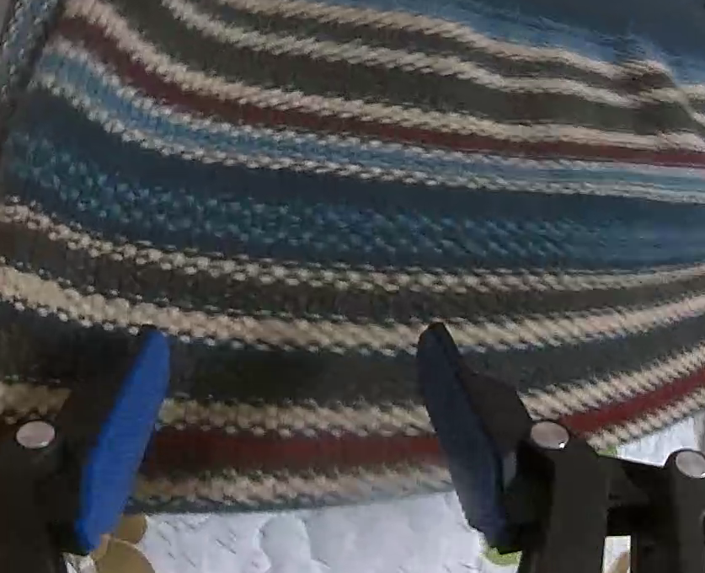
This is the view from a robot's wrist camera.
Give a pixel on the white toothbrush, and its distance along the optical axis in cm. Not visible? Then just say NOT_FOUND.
NOT_FOUND
Estimate how far pixel column 434, row 278 lies from pixel column 168, row 91 in the physical scene. I need it in cm. Tell me briefly.
About 10.4 centimeters apart.
Does the photo show a striped knit sweater?
Yes.
